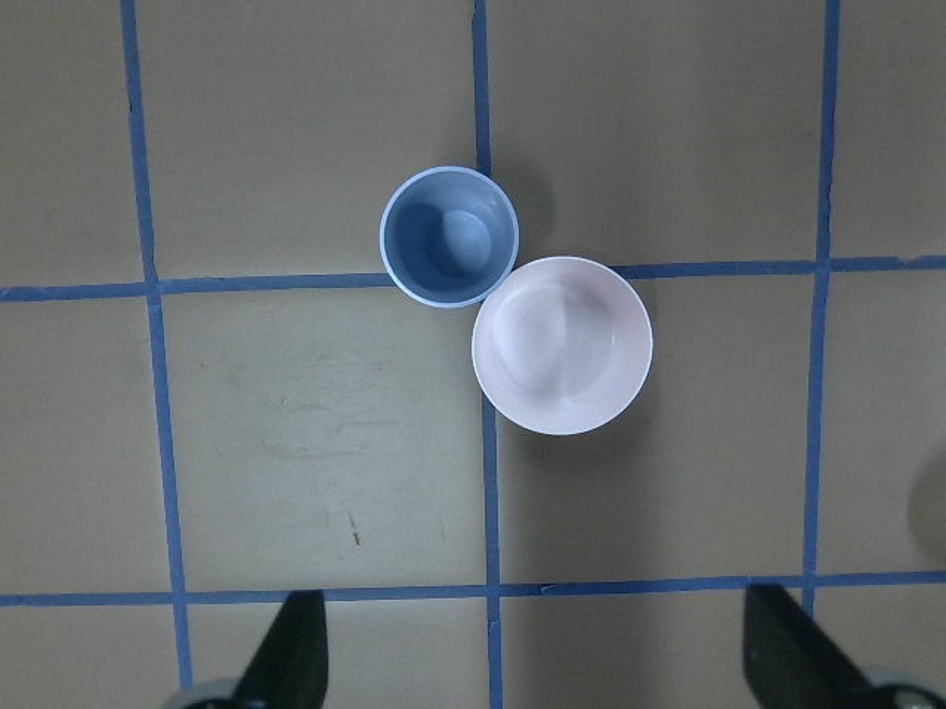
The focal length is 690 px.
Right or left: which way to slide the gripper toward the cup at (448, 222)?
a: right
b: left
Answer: b
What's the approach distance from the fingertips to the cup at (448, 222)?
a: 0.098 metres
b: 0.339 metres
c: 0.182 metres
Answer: b
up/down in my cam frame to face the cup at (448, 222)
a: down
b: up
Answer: b
